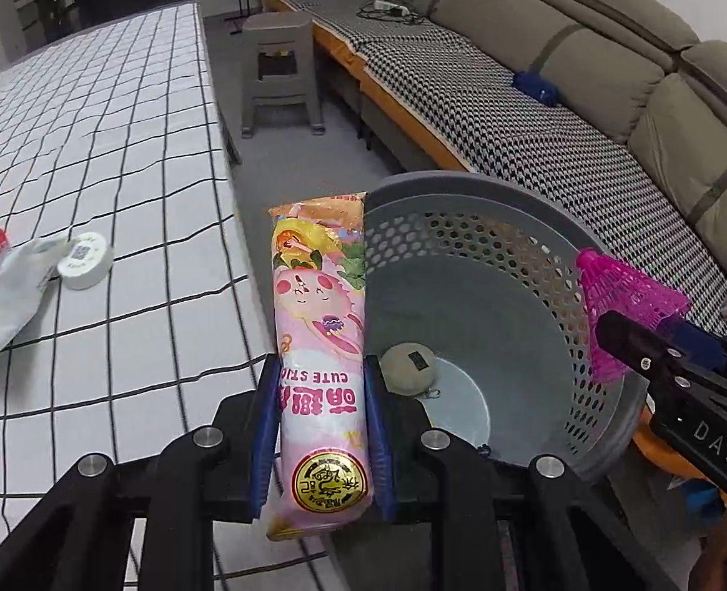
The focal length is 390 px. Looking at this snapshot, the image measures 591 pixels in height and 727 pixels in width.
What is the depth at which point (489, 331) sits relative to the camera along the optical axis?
0.410 meters

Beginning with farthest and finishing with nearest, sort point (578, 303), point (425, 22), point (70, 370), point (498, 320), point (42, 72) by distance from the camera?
point (425, 22) > point (42, 72) > point (498, 320) > point (578, 303) > point (70, 370)

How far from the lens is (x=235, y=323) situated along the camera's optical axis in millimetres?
186

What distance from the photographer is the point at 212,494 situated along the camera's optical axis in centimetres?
6.3

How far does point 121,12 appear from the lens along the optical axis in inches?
87.17

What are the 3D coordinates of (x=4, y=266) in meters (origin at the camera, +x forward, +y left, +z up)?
(0.144, 0.201, 0.012)

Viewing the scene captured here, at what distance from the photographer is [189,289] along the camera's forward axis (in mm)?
196

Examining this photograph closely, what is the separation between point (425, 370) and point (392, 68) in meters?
0.995

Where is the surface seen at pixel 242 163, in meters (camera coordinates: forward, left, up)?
(1.433, 0.484, 0.535)

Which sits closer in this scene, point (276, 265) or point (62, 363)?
point (276, 265)

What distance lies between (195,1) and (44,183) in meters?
3.595

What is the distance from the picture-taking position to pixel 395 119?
108.9cm

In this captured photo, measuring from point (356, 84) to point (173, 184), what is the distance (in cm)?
129.9

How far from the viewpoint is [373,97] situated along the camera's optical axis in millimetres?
1152

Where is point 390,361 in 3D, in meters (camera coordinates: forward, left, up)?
(0.457, -0.033, -0.079)

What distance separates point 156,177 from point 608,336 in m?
0.309

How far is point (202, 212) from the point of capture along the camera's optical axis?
227 millimetres

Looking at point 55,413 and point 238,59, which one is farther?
point 238,59

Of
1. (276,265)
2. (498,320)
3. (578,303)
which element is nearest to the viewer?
(276,265)

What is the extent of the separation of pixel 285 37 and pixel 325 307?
1.541m

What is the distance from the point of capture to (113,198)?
0.236m

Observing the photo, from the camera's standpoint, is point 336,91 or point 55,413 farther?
point 336,91

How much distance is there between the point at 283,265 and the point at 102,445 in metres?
0.128
